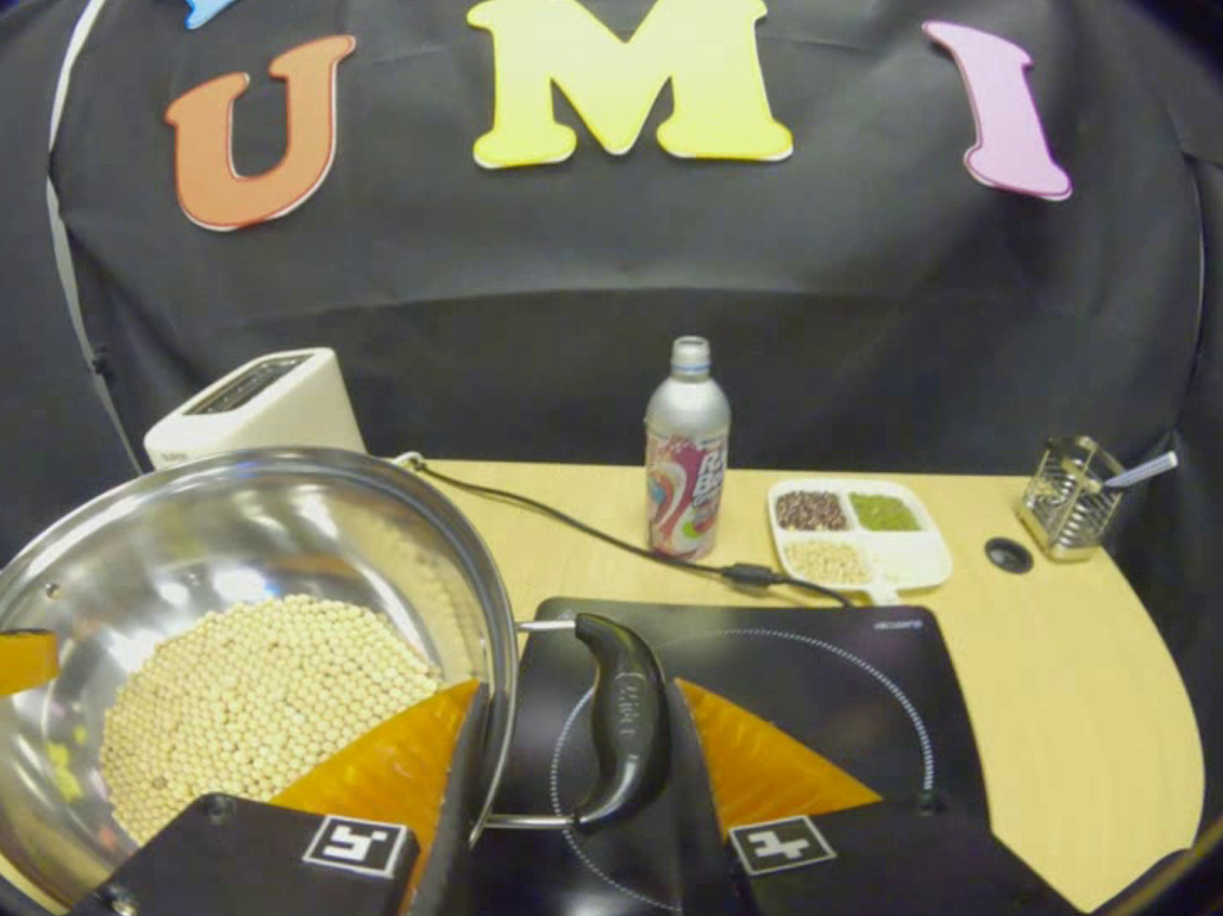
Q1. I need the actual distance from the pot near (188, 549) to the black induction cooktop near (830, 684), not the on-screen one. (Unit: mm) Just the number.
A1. 374

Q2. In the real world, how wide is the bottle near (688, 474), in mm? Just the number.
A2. 63

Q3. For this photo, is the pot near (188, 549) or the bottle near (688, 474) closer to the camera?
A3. pot

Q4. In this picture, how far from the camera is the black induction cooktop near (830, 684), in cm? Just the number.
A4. 27

